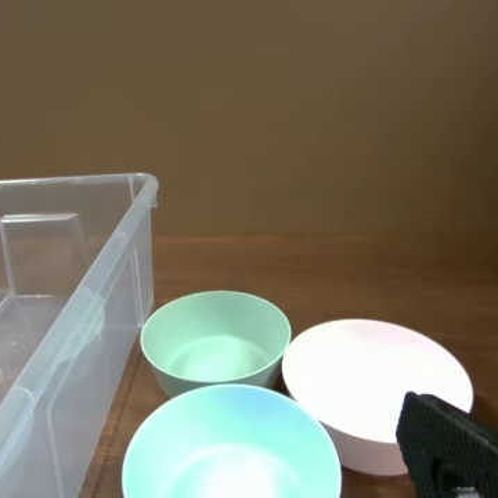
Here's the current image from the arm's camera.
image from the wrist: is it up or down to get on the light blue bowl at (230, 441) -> Down.
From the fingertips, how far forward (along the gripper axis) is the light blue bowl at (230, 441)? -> 15.1cm.
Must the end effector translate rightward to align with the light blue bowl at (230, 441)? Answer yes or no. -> Yes.
